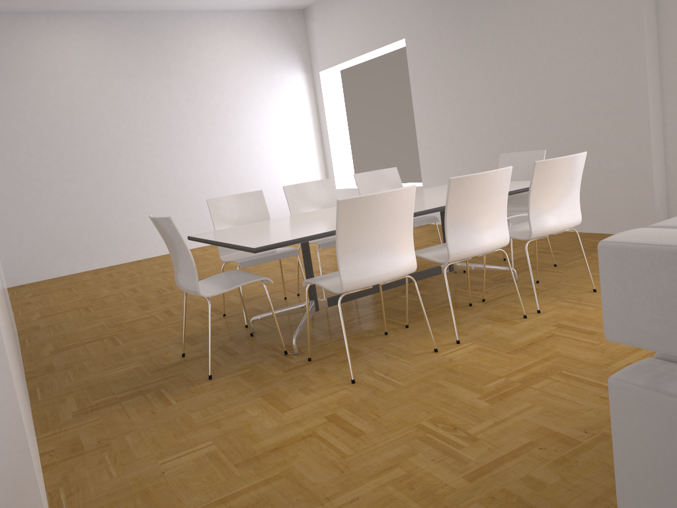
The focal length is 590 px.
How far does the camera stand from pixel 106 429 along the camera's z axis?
9.25 ft

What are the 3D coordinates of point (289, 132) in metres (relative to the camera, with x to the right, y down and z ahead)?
(-0.81, -1.80, 9.66)

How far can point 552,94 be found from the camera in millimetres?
5865

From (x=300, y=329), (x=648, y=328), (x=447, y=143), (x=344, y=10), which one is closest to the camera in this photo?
(x=648, y=328)

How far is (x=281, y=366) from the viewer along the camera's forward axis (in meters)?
3.32

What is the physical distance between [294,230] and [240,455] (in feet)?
4.83

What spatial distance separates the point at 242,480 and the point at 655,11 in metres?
5.06

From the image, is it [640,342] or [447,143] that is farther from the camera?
[447,143]

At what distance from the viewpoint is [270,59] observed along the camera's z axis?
9408 millimetres

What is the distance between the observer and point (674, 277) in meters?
1.28

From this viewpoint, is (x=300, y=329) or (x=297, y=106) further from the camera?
(x=297, y=106)

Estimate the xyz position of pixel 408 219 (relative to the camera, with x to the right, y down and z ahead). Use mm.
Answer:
(364, -117, 3056)

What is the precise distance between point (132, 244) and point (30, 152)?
180 centimetres

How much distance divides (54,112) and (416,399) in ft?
23.4

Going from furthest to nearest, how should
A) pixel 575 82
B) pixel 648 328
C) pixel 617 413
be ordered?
pixel 575 82
pixel 617 413
pixel 648 328

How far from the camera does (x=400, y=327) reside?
12.2ft

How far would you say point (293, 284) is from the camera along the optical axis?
5.41 metres

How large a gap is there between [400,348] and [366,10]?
6199 mm

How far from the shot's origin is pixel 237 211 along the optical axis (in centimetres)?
466

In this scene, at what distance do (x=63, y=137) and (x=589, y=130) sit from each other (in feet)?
21.6

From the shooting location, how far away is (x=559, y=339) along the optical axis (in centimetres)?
313

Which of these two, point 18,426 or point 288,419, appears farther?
point 288,419

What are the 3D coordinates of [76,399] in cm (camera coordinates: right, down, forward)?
(-147, 88, 328)
